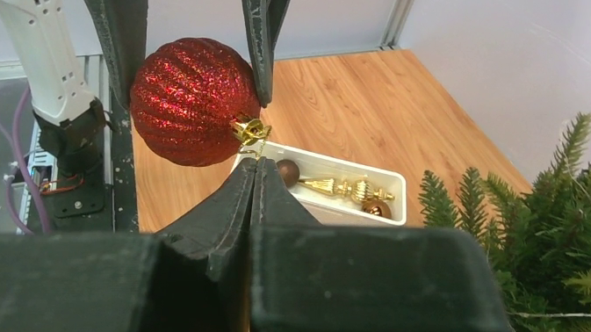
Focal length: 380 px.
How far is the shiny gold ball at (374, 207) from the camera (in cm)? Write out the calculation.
Real size ≈ 4.3 cm
Edges: (363, 204), (390, 211)
Apparent size = √((390 − 363)² + (211 − 204)²) = 28 px
Distance from the camera = focal length × real size ÷ apparent size = 380 × 4.3 ÷ 28 = 58.4 cm
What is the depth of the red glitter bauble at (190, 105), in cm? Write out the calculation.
Real size ≈ 5.4 cm
Edges: (160, 154), (228, 46)
Apparent size = √((228 − 160)² + (154 − 46)²) = 128 px
Distance from the camera = focal length × real size ÷ apparent size = 380 × 5.4 ÷ 128 = 16.0 cm
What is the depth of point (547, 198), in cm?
26.8
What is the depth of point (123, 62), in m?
0.160
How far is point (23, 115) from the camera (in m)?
0.694
